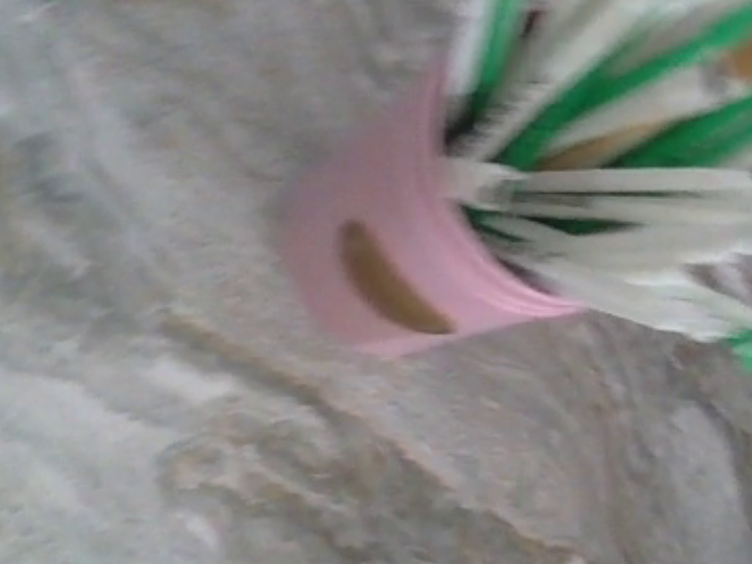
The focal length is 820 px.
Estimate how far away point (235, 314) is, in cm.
37.1
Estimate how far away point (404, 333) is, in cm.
34.5
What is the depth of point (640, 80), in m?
0.249
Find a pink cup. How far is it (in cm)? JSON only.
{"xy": [393, 272], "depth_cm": 29.9}
